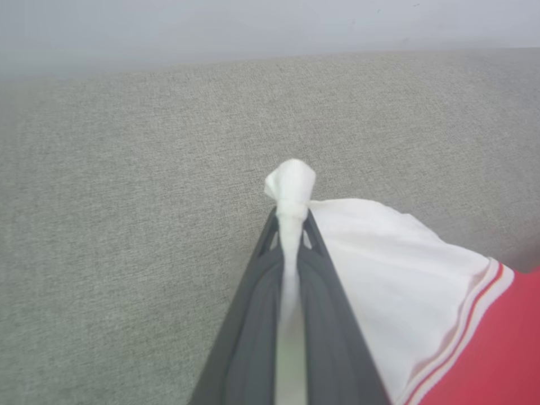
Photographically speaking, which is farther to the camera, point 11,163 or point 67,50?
point 67,50

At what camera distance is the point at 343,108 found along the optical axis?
9.88 inches

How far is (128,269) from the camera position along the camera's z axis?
0.578 ft

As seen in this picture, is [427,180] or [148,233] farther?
[427,180]

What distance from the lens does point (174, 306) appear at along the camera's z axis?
16.8cm

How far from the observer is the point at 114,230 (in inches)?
7.33

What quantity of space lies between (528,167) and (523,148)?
2.4 cm

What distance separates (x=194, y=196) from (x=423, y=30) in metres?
0.507

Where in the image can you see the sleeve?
(393, 264)

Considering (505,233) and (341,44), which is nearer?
(505,233)

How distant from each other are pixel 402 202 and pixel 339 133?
80mm

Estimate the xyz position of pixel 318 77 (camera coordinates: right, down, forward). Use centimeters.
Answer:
(4.9, -12.8, 27.3)

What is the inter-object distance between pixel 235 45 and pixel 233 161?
274 millimetres

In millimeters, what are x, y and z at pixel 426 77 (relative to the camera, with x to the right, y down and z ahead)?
(175, -141, 287)

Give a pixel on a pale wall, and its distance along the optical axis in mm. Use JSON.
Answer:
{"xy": [279, 28], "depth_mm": 394}

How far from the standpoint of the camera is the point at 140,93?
0.250m

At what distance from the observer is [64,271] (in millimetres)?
174

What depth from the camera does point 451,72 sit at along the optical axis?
0.968ft

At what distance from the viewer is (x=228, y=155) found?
0.219 m
